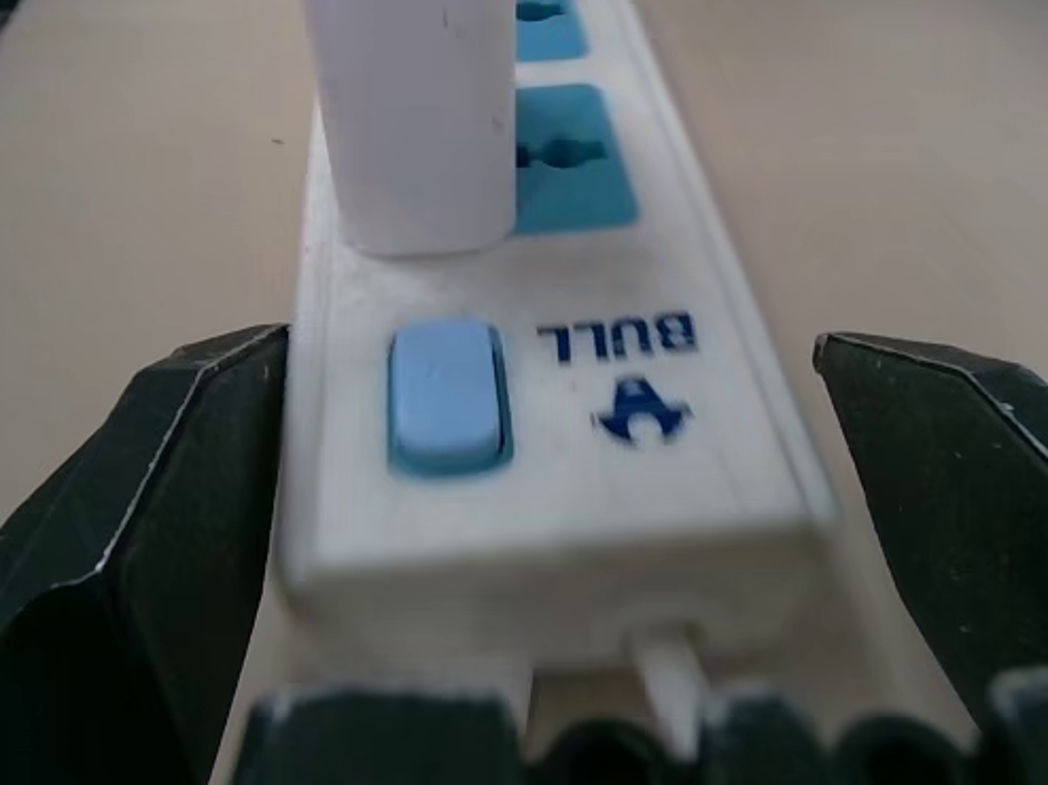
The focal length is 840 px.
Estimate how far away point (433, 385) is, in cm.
8.7
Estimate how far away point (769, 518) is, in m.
0.084
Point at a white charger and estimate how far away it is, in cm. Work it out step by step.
Pixel: (404, 41)
Edges: (305, 18), (513, 7)
Apparent size = √((513 − 305)² + (18 − 7)²) = 208 px
Physical size ≈ 2.3 cm
Depth = focal length × physical size / apparent size = 840 × 2.3 / 208 = 9.3 cm
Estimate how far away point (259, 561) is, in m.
0.085
